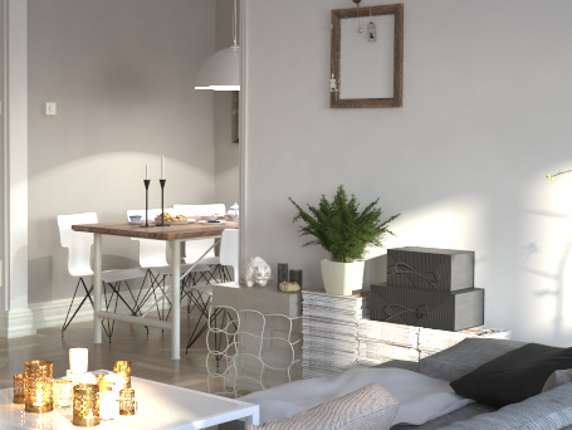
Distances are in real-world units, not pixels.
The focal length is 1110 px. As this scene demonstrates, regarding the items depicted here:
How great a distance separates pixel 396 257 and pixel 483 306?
42 cm

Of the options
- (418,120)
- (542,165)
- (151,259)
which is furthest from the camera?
(151,259)

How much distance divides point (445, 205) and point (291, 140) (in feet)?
3.01

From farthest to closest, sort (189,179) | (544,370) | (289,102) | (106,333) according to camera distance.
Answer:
(189,179) > (106,333) > (289,102) > (544,370)

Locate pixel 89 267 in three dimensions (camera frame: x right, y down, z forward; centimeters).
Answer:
(-132, 35, 741)

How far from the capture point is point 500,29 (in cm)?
482

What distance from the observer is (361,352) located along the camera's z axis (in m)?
5.05

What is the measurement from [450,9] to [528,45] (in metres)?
0.41

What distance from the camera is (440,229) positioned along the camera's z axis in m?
5.06

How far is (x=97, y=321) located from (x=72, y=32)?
6.71 ft

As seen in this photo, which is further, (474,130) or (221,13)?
(221,13)

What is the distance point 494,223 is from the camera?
489 centimetres

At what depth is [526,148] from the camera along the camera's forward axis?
4785 millimetres

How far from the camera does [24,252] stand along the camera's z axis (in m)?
7.15

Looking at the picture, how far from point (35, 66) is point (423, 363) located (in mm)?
4166

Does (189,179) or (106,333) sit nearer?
(106,333)

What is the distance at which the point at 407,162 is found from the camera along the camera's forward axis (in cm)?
515

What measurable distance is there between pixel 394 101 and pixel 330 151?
1.45 ft

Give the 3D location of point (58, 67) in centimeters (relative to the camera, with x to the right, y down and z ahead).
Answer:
(-155, -101, 748)

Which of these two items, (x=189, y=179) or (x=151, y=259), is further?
(x=189, y=179)

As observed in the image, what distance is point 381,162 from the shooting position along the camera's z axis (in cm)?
523

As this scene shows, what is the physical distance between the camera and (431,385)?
399 centimetres

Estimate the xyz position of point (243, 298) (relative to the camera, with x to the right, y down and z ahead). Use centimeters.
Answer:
(-21, 40, 539)
